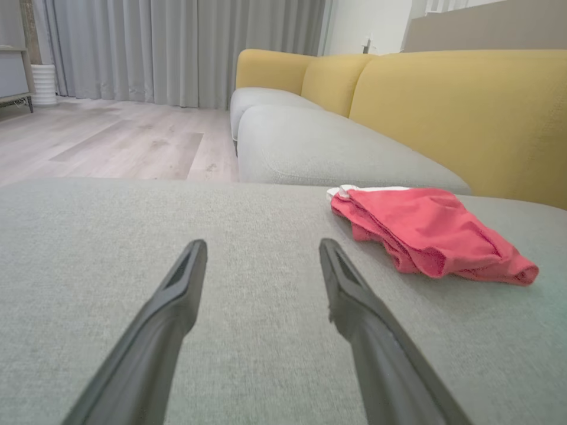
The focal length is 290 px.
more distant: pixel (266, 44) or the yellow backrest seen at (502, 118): Pixel (266, 44)
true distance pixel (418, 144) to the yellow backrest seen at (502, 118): 0.317 metres
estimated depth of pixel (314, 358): 0.190 metres
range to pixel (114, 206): 0.329 metres
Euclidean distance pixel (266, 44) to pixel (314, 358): 3.795 metres
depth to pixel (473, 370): 0.200 metres
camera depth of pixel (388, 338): 0.068 metres
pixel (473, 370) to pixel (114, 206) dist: 0.378 metres
